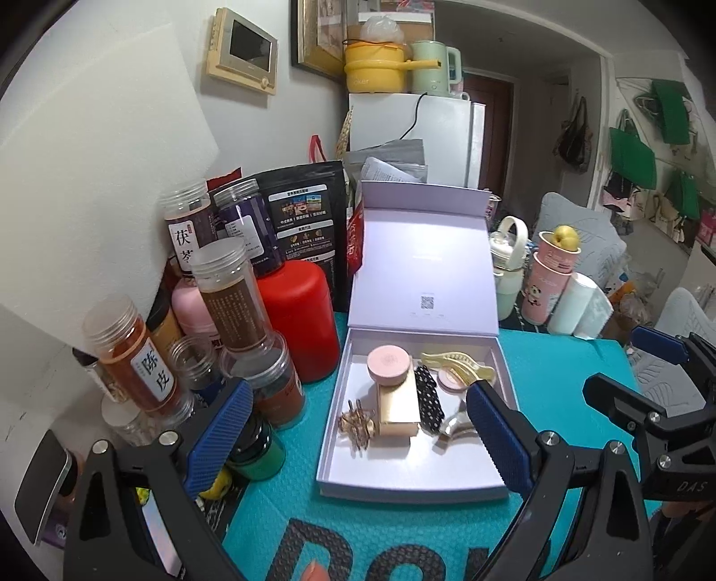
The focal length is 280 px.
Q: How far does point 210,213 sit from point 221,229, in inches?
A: 1.3
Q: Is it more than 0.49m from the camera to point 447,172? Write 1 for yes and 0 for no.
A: 1
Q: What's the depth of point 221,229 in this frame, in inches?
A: 11.9
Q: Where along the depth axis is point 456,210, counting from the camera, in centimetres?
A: 44.8
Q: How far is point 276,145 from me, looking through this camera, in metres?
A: 0.577
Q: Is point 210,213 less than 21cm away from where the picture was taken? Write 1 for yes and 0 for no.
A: 0
